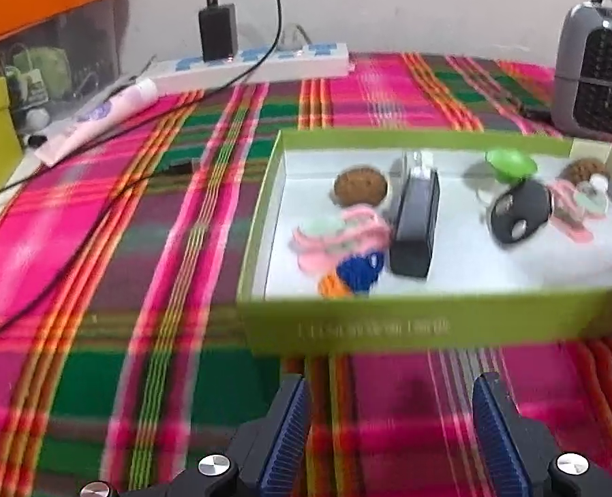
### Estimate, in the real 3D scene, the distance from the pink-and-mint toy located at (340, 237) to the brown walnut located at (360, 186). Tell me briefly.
Approximately 0.048 meters.

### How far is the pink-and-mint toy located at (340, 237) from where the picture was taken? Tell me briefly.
0.195 meters.

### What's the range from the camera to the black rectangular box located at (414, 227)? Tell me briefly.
The camera is 0.189 meters from the black rectangular box located at (414, 227).

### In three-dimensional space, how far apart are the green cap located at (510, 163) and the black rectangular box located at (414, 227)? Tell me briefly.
The distance is about 0.090 meters.

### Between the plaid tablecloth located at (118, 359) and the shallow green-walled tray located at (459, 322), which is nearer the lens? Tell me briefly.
The shallow green-walled tray is nearer the lens.

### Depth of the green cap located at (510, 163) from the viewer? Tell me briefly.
0.227 meters, roughly.

